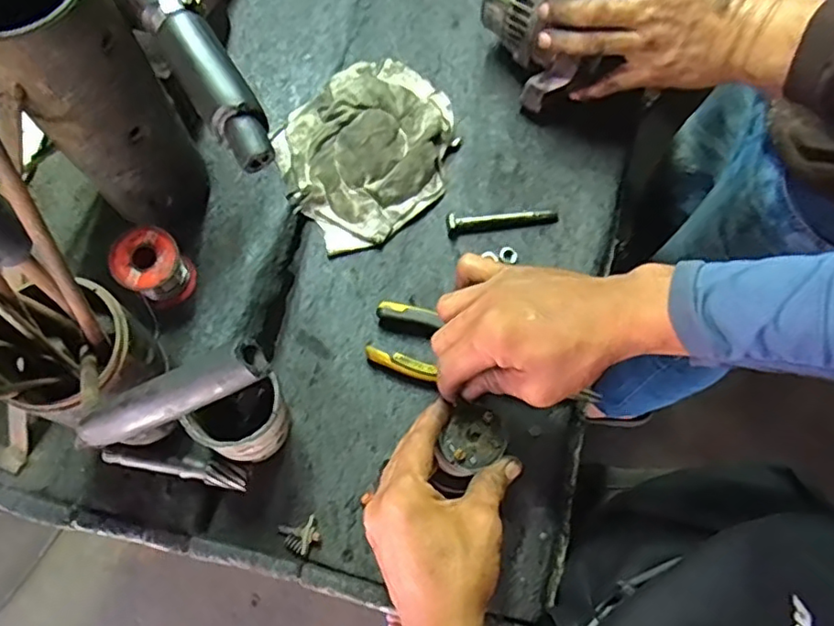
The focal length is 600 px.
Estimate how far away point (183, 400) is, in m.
0.23
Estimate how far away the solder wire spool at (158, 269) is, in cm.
50.2
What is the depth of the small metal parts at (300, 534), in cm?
47.9
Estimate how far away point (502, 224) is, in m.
0.54
